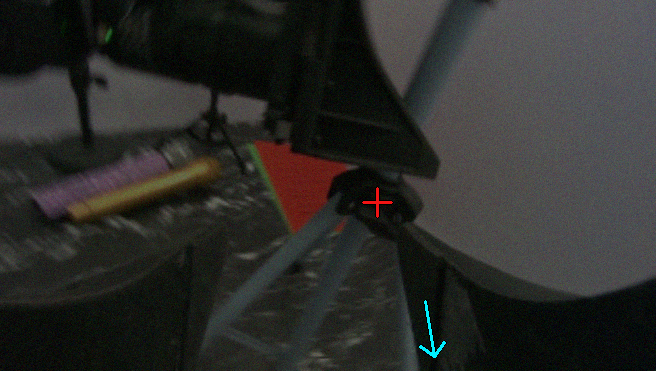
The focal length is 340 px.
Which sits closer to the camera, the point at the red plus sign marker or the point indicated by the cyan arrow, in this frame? point indicated by the cyan arrow
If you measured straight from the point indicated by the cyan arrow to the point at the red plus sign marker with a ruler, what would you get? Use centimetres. 11.8
